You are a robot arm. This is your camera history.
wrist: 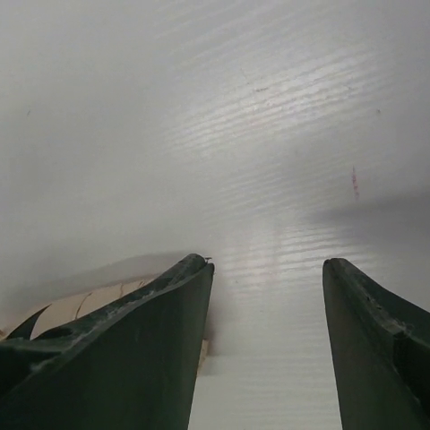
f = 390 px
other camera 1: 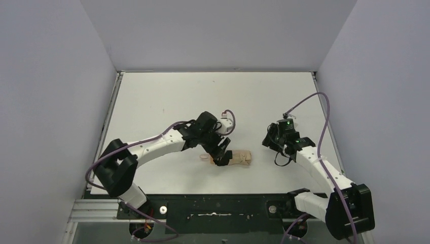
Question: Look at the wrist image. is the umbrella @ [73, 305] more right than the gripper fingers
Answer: No

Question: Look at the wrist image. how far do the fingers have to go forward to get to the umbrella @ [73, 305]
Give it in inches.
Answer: Approx. 1.3 inches

